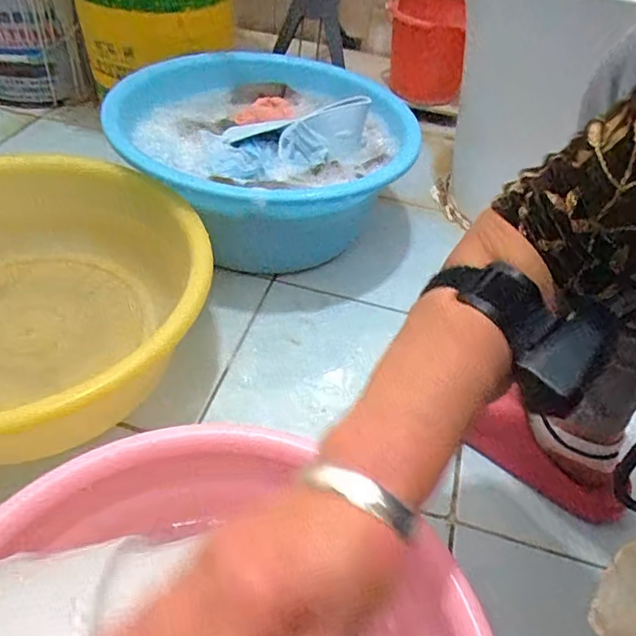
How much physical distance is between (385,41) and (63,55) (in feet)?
2.501

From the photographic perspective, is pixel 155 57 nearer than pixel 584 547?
No

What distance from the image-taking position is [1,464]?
1.827 ft

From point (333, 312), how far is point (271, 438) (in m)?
0.323

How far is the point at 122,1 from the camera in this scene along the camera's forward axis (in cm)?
84.7

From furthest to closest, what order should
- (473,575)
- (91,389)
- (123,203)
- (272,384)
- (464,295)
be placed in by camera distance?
(123,203), (272,384), (473,575), (91,389), (464,295)

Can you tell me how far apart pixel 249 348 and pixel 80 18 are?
0.712 metres

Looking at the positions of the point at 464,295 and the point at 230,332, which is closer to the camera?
the point at 464,295

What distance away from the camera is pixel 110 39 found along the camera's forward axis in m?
0.918

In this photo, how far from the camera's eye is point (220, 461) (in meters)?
0.474

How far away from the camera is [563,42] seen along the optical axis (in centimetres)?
85.2

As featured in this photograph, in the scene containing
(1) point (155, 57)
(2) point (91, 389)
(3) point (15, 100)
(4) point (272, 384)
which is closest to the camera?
(2) point (91, 389)

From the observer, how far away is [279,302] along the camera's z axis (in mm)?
780

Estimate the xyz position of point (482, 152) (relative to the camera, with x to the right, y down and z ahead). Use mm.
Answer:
(280, -282, 919)

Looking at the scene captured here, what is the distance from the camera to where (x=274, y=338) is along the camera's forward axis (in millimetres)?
727

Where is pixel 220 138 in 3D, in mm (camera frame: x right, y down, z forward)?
(-143, -263, 793)

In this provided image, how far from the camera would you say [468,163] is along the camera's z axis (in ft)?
3.042

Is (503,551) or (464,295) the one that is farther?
(503,551)

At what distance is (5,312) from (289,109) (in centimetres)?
53.6

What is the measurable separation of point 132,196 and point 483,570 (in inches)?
25.44

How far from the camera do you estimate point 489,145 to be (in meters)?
0.912

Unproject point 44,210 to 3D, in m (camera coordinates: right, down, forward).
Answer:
(-0.375, -0.147, 0.737)

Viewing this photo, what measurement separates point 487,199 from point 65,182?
67.8 centimetres
